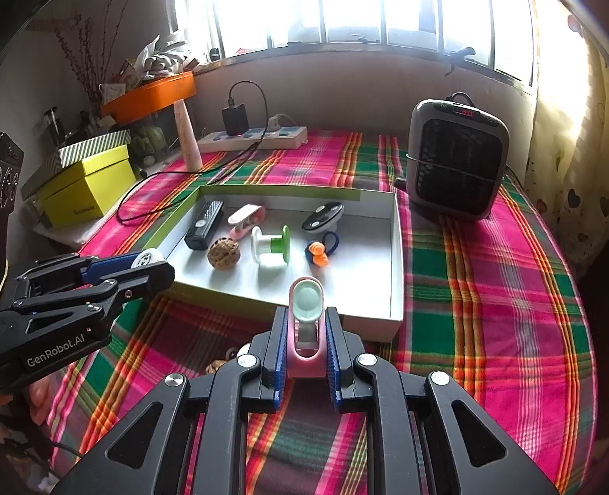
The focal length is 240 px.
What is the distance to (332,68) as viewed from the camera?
1.453 feet

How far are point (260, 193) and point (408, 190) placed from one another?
0.587ft

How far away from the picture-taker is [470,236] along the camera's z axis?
0.227m

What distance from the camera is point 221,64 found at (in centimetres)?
48.1

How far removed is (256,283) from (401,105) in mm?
517

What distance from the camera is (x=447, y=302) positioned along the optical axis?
0.174 metres

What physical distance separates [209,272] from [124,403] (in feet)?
0.505

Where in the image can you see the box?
(396, 265)

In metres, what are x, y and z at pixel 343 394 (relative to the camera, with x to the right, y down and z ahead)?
(0.013, 0.047, 0.065)

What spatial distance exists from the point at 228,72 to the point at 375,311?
0.659 m

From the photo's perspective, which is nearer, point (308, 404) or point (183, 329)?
point (308, 404)

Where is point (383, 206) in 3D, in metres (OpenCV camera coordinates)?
(0.084, -0.044, 0.243)

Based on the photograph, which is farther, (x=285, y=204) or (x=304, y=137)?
(x=304, y=137)

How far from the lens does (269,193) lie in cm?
26.9

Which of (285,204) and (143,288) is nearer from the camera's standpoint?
(143,288)

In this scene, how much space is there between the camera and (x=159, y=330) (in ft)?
0.582

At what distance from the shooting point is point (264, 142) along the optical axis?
1.427 feet

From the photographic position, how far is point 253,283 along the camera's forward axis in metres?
0.208
